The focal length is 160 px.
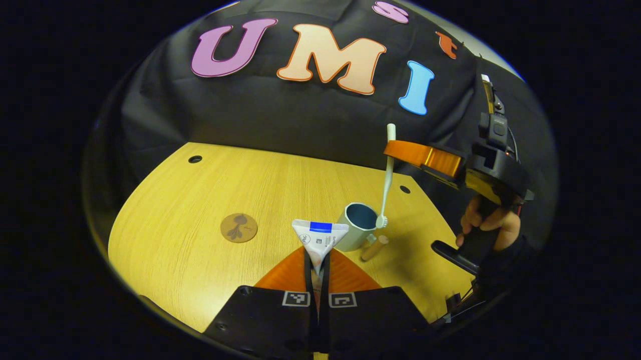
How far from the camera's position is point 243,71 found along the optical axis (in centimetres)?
35.6

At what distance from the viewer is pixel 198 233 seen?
25.9 centimetres

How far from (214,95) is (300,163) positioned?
1.504ft

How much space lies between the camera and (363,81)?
1.449 ft

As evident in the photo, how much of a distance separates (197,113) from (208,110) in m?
0.053

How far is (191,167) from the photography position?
420 millimetres

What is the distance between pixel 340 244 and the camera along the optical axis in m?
0.315

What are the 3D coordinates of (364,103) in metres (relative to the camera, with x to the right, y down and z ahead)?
(0.163, -0.334, 0.509)

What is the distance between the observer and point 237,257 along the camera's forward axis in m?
0.251

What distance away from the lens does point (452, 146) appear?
639 millimetres

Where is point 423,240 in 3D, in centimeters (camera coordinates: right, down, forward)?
(32.9, 20.8, 40.3)

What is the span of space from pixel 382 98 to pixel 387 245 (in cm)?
56.9

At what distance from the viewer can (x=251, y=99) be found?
44.6 centimetres

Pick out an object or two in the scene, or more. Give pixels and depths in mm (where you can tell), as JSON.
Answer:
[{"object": "white toothbrush", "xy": [386, 184]}, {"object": "wooden table", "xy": [175, 209]}, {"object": "pale cup", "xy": [356, 226]}, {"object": "white toothpaste tube", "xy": [320, 239], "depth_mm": 126}, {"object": "round brown coaster", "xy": [239, 227], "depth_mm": 308}]

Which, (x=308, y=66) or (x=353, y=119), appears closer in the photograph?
(x=308, y=66)

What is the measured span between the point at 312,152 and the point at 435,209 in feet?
2.042

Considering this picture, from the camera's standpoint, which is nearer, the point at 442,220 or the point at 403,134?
the point at 442,220

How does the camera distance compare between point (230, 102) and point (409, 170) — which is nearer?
point (230, 102)
